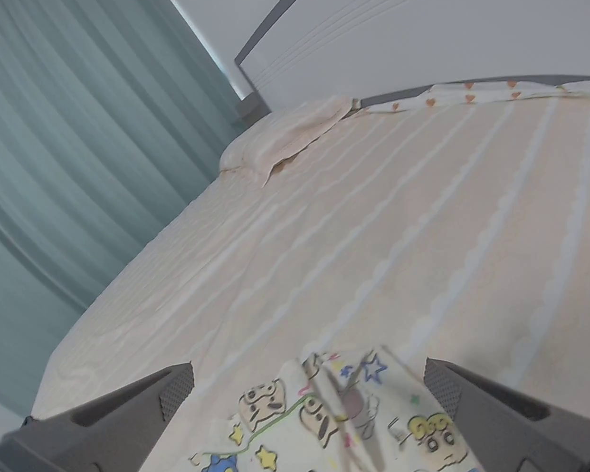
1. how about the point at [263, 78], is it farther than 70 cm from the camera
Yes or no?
yes
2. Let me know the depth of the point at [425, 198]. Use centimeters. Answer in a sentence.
In this image, the depth of the point at [425, 198] is roughly 29.3 cm.
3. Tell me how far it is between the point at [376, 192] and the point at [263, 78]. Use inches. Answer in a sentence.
The actual distance between the point at [376, 192] and the point at [263, 78] is close to 41.4 in.
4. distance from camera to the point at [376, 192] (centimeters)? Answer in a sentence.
Looking through the camera, the point at [376, 192] is about 36.5 cm away.
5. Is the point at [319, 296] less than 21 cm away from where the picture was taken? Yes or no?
no
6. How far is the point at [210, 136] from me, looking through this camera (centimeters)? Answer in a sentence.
The camera is separated from the point at [210, 136] by 150.5 cm.
